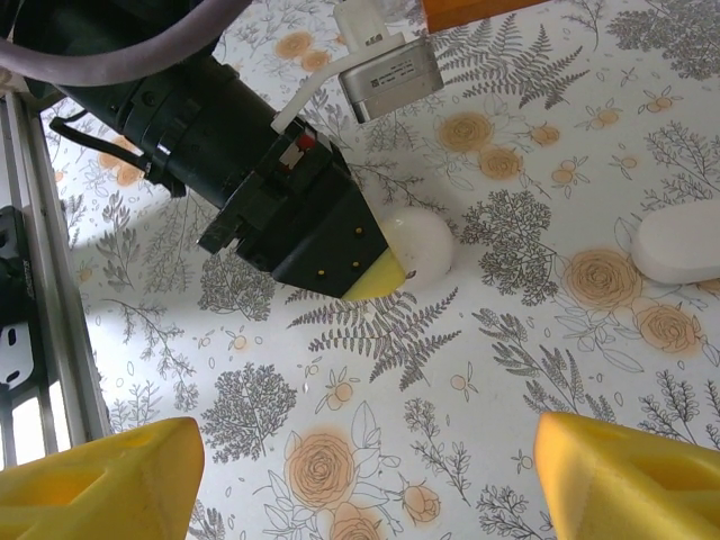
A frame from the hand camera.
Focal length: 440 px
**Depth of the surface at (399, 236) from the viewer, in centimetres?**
24.7 cm

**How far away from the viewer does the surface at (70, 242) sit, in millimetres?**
381 mm

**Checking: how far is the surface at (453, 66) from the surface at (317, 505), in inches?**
13.5 in

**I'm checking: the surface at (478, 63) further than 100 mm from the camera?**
Yes

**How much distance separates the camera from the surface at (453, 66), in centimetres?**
36.8 cm

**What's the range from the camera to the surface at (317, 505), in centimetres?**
23.5 cm

